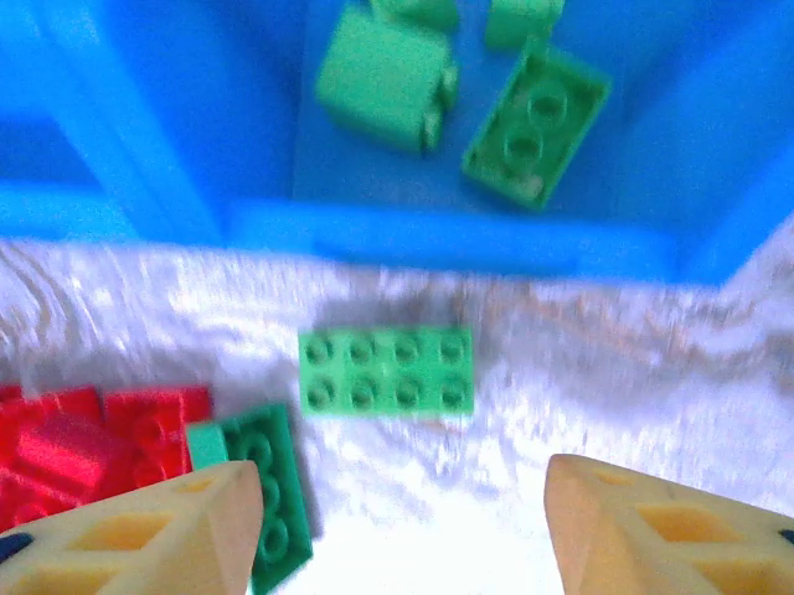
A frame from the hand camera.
The blue tray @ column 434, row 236: how far above or below the gripper axis, as the wrist camera sees it?
a: down: 2.9cm
b: up: 2.9cm
b
What is the depth gap between the gripper fingertips and the red bricks, along the approach direction only?
a: 6.4cm
b: 9.8cm
a
Which side would I find the red bricks on relative to my fingers, left or right?
a: left
b: right
a
Find the left/right offset of the long green brick relative to the tips of the gripper. Measure in centimeters.
Left: 0.5cm
